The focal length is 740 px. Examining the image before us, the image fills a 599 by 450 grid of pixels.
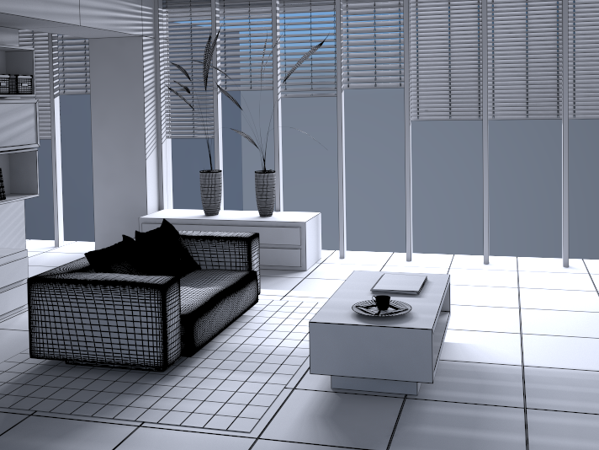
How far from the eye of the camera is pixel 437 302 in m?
4.33

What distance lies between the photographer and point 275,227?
686cm

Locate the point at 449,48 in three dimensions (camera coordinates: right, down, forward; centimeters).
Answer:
(142, -166, 685)

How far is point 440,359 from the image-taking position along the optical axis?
4.55 m

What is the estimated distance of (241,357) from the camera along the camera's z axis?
4.65 meters

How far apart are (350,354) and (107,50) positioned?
474 cm

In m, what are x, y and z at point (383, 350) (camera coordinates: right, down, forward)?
(0.43, 0.64, 3.93)

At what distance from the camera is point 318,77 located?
285 inches

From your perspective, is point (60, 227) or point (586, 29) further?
point (60, 227)

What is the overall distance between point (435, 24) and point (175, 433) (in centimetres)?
470

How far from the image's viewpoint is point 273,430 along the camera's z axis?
3.67 metres

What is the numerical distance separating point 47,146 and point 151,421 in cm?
1122

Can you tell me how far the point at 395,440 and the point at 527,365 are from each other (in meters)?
1.26

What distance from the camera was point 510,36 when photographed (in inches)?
263

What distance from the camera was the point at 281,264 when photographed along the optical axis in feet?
22.7

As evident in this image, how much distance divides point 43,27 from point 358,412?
4378mm

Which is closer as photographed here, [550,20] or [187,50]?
[550,20]

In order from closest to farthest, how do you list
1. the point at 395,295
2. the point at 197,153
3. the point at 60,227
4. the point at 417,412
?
the point at 417,412 → the point at 395,295 → the point at 60,227 → the point at 197,153

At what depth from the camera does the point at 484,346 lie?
15.6 ft

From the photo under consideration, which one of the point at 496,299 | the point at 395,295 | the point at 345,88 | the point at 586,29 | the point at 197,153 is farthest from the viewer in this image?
the point at 197,153

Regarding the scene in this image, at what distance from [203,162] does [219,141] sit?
37.3 feet

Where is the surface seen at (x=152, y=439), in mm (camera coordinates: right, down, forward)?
(-679, 983, 3613)

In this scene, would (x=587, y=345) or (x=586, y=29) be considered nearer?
(x=587, y=345)
